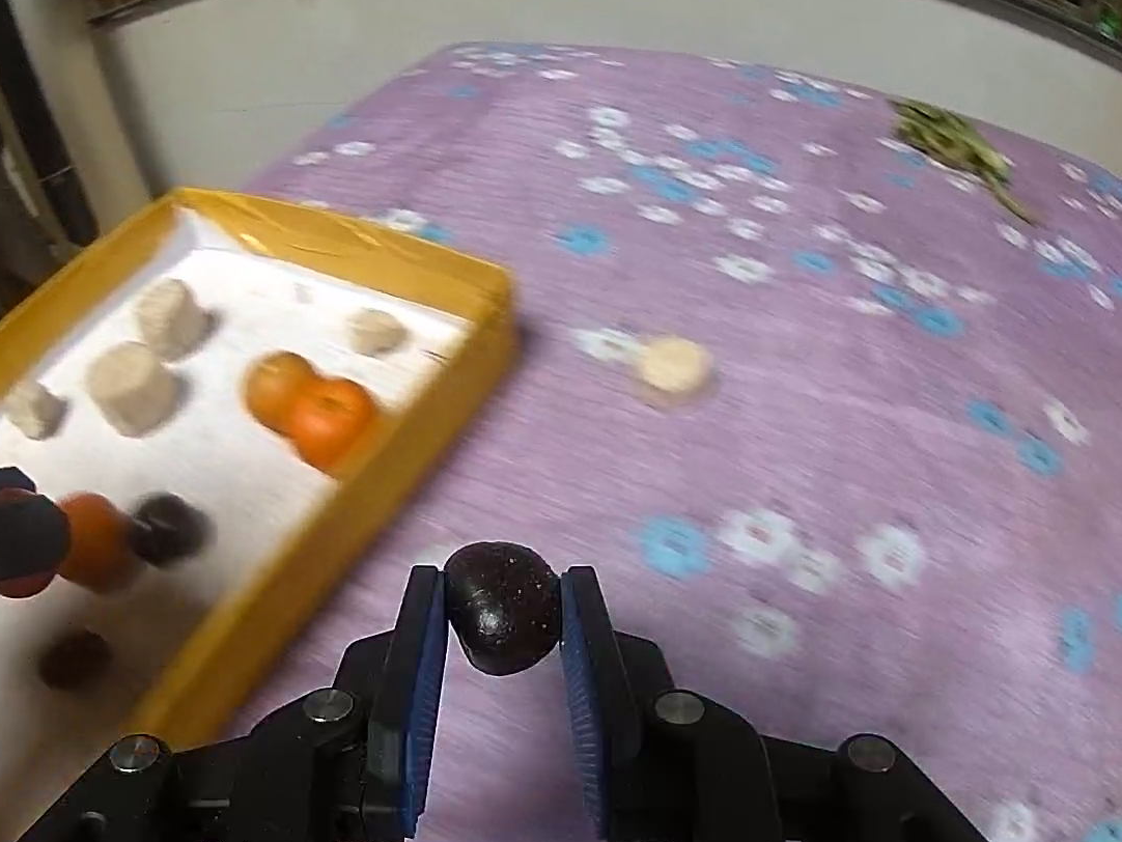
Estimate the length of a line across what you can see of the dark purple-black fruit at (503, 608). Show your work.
True span ~ 2.7 cm
Edge pixels: (499, 541), (507, 675)
Span in the image = sqrt((507 - 499)**2 + (675 - 541)**2) = 134 px
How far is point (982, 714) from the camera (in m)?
0.140
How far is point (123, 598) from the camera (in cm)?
20.0
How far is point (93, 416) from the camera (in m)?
0.263
